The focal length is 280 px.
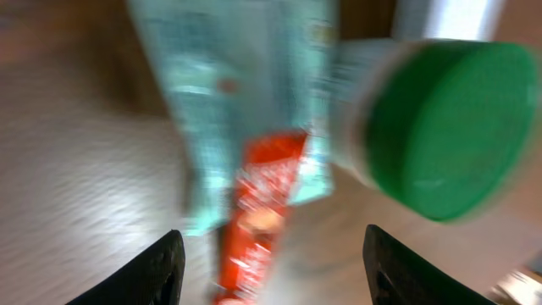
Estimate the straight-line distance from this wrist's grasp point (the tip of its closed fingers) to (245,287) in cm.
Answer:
7.9

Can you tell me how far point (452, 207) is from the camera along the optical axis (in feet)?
0.35

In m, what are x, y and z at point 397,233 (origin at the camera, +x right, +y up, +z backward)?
(0.113, -0.072, -0.239)

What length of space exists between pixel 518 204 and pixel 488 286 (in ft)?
0.42

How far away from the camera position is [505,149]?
11.0 centimetres

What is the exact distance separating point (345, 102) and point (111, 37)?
0.10 m

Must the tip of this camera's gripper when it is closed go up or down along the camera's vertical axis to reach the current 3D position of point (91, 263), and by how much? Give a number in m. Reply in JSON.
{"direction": "down", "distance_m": 0.025}

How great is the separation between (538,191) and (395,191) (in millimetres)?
340

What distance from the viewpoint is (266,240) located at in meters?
0.14

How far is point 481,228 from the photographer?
0.29 meters

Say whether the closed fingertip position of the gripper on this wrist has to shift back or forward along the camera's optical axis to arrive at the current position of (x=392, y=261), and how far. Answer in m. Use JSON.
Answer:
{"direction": "back", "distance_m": 0.021}

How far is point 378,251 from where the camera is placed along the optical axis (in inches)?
3.24

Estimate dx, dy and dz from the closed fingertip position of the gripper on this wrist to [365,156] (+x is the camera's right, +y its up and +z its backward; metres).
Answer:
(0.039, 0.033, -0.015)

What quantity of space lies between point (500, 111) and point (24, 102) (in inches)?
7.31

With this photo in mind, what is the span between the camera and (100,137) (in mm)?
126

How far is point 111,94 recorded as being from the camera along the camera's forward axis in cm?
12.2

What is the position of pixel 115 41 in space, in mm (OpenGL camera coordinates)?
(-65, 47, -116)

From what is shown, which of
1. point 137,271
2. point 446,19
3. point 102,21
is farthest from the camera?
point 446,19

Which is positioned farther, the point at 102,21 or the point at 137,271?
the point at 102,21

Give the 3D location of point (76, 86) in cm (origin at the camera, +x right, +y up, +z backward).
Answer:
(-8.2, 2.8, -11.6)

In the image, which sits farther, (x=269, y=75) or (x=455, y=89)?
(x=269, y=75)

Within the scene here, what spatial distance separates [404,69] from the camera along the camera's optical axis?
9.7cm

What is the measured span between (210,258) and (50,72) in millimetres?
129

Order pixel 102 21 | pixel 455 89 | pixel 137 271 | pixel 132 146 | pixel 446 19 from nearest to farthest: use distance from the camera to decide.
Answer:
pixel 137 271
pixel 455 89
pixel 102 21
pixel 132 146
pixel 446 19

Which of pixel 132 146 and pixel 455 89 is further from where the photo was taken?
pixel 132 146

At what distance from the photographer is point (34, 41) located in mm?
106

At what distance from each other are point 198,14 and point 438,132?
0.09 m
